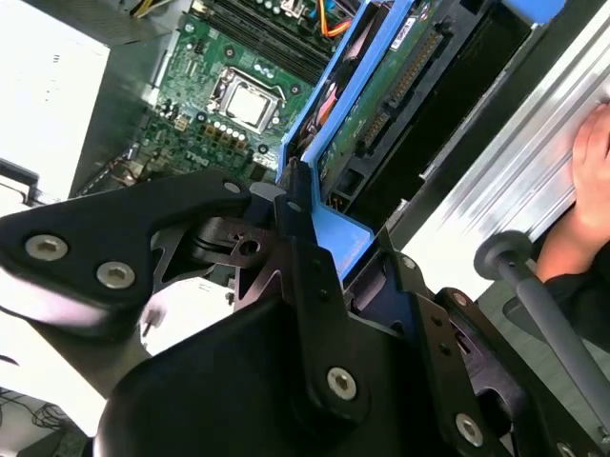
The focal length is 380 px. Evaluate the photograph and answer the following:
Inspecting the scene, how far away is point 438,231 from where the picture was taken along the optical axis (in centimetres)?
51.6

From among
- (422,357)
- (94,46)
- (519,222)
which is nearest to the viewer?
(422,357)

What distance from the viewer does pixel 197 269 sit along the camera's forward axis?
0.103m

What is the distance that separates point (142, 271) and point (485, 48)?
11.1cm

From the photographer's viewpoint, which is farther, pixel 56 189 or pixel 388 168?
pixel 56 189

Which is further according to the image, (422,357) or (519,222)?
(519,222)

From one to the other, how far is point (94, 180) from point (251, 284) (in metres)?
0.308

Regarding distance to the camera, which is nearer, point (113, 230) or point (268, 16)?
point (113, 230)

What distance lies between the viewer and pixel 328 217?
0.131 meters

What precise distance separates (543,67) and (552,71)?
0.218 meters

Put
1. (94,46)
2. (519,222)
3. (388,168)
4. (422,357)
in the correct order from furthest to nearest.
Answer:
(519,222) → (94,46) → (388,168) → (422,357)

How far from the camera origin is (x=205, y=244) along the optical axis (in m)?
0.102

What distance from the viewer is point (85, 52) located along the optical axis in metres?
0.246

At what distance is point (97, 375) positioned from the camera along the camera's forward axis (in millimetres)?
62

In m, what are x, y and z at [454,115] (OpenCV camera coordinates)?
(0.048, -0.035, 0.120)

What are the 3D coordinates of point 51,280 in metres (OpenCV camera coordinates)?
(-0.041, 0.009, 0.061)

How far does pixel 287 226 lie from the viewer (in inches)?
4.17

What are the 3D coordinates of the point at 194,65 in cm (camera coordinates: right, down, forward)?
(-11.1, -16.5, 38.3)

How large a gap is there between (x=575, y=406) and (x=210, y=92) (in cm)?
268.1

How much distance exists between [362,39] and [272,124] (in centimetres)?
23.9

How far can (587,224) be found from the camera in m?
0.502

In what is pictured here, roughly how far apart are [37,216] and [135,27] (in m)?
0.320

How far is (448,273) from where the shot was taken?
0.554 m
